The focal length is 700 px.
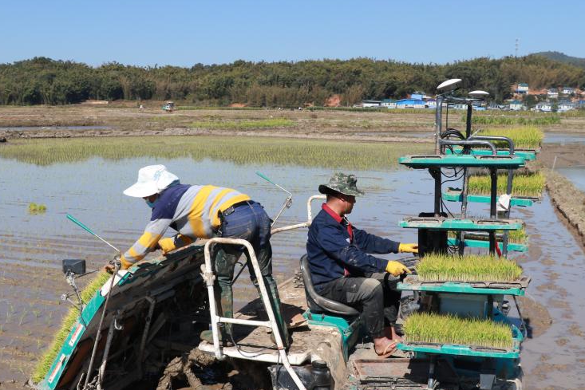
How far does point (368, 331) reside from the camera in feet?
19.3

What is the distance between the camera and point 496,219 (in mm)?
5284

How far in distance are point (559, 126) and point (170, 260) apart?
50962 millimetres

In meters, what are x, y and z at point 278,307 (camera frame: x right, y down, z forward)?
(-0.11, 0.82, 5.13)

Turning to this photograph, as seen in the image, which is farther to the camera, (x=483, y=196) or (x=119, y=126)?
(x=119, y=126)

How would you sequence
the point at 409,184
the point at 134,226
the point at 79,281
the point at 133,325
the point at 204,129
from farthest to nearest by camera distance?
1. the point at 204,129
2. the point at 409,184
3. the point at 134,226
4. the point at 79,281
5. the point at 133,325

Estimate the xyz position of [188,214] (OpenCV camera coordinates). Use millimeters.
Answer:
(-814, 157, 5485)

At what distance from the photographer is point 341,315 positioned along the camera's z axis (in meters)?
5.68

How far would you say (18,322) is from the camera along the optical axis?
7657 mm

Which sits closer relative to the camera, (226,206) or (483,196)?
(226,206)

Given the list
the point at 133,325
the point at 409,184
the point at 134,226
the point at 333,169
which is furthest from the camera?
the point at 333,169

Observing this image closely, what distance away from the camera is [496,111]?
206ft

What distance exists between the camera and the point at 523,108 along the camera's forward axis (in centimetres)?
7732

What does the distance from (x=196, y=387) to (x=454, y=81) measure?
3.16 meters

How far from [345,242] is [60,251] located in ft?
22.6

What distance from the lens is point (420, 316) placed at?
5.02m

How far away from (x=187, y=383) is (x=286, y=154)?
2261 centimetres

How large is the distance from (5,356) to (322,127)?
3975 centimetres

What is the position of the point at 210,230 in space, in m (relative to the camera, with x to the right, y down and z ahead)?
(-0.65, 0.28, 5.52)

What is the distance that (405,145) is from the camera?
111 feet

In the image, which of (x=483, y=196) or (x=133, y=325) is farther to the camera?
(x=483, y=196)

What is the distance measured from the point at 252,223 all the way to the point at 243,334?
3.17ft

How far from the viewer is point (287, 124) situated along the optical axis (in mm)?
47548
